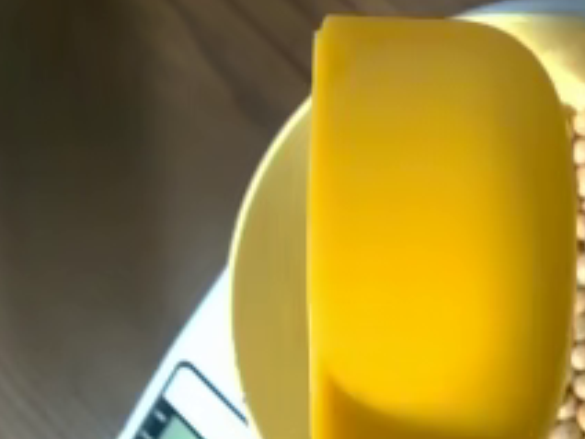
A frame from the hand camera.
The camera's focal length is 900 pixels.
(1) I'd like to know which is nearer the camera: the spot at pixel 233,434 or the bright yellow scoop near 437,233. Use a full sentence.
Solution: Weighing the spot at pixel 233,434 against the bright yellow scoop near 437,233 for camera distance, the nearer is the bright yellow scoop near 437,233.
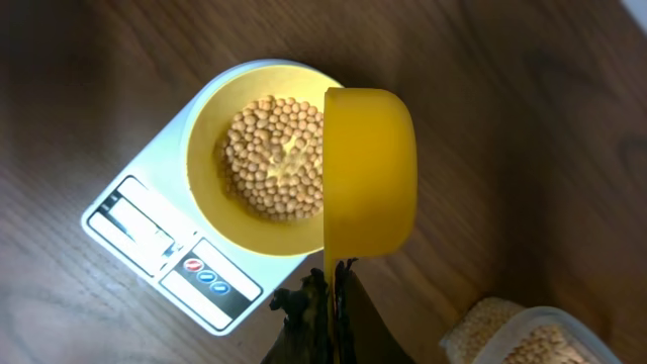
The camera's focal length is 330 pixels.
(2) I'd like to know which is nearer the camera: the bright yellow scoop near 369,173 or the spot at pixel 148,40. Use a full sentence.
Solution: Weighing the bright yellow scoop near 369,173 against the spot at pixel 148,40 for camera distance, the nearer is the bright yellow scoop near 369,173.
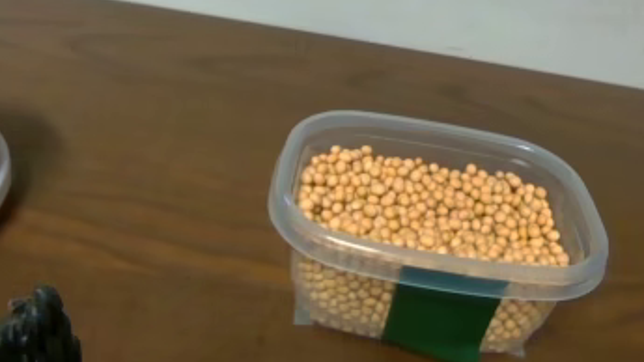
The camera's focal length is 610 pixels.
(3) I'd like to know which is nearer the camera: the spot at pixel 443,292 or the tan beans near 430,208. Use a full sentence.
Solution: Weighing the spot at pixel 443,292 against the tan beans near 430,208 for camera distance, the nearer is the spot at pixel 443,292.
